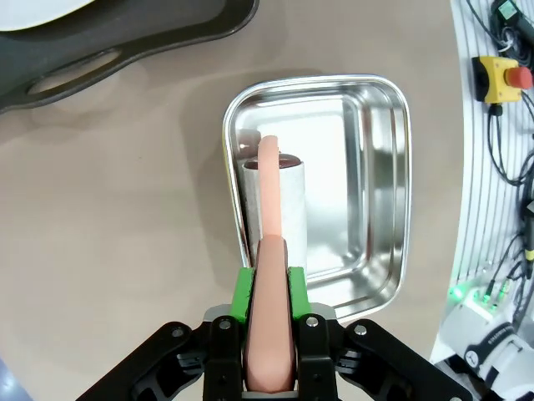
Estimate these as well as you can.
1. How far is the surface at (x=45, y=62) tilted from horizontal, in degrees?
1
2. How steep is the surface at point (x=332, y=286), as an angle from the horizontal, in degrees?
75
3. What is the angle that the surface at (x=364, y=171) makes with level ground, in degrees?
49
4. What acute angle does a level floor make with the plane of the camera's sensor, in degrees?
20
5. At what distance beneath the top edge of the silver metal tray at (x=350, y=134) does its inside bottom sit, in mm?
56
